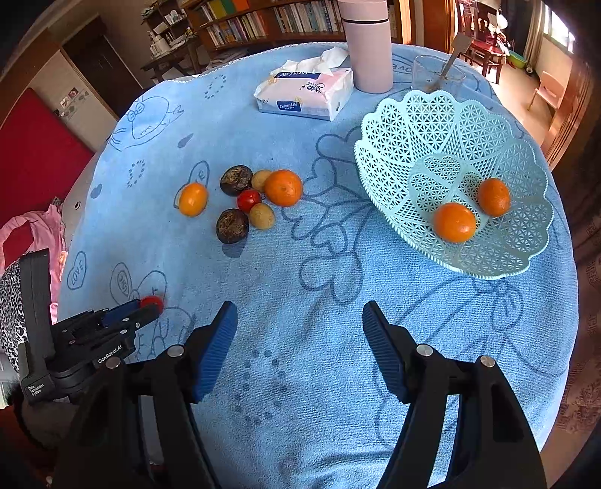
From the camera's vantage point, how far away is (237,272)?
0.234m

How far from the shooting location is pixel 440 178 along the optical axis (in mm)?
208

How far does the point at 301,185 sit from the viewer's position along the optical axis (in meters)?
0.230

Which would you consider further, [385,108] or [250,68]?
[250,68]

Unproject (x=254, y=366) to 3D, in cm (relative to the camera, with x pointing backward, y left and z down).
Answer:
(-19.3, 4.1, 11.3)

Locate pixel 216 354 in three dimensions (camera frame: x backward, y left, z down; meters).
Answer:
(-0.087, 0.035, 0.046)

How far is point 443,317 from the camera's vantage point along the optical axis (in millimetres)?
166

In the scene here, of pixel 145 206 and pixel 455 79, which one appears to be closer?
pixel 455 79

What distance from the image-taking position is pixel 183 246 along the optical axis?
10.46 inches

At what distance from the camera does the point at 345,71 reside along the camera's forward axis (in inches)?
9.83

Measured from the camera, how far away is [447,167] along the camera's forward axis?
8.23 inches

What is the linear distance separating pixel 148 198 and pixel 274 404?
13.78 inches

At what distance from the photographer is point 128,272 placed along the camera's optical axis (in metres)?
0.280

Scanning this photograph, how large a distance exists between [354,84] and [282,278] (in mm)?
314

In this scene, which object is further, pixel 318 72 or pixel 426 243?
pixel 318 72

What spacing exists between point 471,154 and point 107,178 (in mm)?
611

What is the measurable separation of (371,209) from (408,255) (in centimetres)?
5.8

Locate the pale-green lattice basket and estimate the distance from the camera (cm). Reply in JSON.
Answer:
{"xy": [443, 124], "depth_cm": 20.7}
